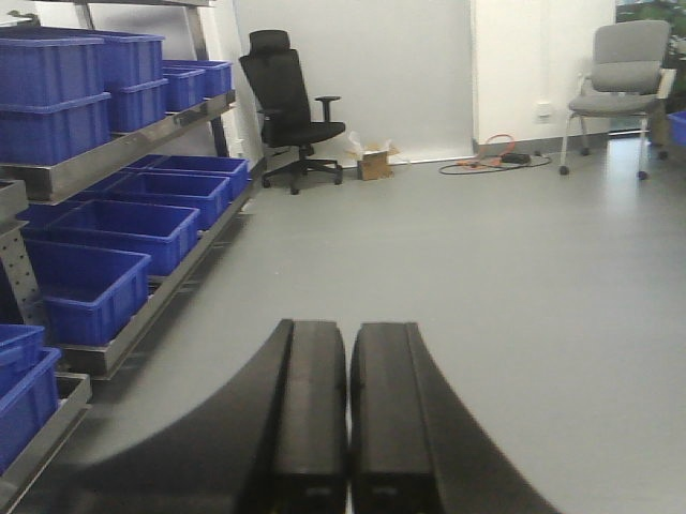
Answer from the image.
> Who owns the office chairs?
I can't tell from the photo who owns the chairs.
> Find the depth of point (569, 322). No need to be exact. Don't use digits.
One hundred eighty-two centimetres.
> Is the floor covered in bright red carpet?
No, the floor is smooth and grey, not red carpet.
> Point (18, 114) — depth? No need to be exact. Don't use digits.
One hundred twenty-seven centimetres.
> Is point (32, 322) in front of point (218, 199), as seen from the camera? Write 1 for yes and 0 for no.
1
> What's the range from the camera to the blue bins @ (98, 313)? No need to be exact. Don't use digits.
One hundred fifty-two centimetres.
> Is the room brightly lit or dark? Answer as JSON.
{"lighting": "bright"}
